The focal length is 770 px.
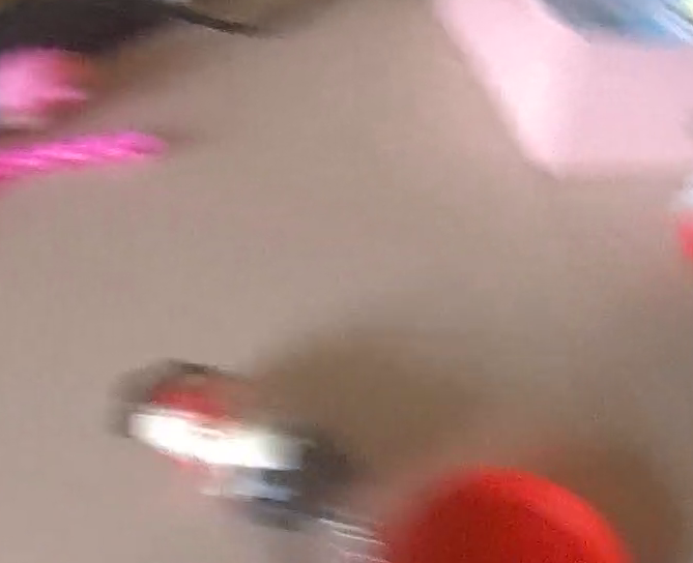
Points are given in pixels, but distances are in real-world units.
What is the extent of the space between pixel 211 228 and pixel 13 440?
0.118m

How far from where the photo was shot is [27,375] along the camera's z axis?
255mm

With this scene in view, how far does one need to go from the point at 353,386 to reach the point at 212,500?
61 millimetres

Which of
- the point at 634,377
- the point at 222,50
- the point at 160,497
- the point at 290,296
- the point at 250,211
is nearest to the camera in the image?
the point at 160,497

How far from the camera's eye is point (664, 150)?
33.4cm

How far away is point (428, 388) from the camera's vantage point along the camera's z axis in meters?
0.251

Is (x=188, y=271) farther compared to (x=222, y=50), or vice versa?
(x=222, y=50)

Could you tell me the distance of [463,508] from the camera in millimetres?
206

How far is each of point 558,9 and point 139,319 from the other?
1.105ft

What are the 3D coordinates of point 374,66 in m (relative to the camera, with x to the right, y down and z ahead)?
(0.014, -0.118, 0.414)

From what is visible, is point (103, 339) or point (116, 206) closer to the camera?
point (103, 339)

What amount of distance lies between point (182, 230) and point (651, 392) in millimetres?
189

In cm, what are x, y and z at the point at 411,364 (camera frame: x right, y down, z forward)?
(2.2, 2.8, 25.8)

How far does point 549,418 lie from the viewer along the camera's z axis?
0.242m

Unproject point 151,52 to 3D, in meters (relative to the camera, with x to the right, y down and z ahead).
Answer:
(-0.114, -0.136, 0.432)

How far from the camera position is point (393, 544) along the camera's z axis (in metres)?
0.200

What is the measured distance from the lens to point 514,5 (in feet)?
1.151

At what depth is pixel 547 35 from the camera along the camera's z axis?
0.316 meters

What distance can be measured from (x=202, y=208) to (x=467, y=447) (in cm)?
15.4

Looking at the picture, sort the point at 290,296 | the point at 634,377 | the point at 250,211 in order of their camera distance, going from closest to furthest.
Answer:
the point at 634,377 → the point at 290,296 → the point at 250,211

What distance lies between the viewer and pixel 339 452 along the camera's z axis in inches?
9.16

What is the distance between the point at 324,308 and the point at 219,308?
38 mm

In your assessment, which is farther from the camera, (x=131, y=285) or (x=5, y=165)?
(x=5, y=165)
